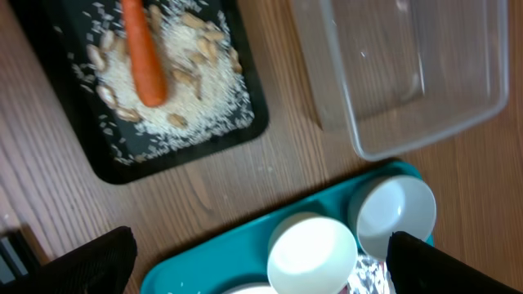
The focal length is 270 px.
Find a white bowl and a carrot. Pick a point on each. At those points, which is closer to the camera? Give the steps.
White bowl: at (313, 256), depth ≈ 37.6 cm
Carrot: at (148, 73), depth ≈ 25.8 cm
Comparison: 25.8 < 37.6
Closer to the camera: carrot
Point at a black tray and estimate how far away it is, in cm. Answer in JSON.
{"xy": [41, 13], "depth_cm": 25.0}
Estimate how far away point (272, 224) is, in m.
0.356
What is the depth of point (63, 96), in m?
0.244
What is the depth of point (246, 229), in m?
0.349
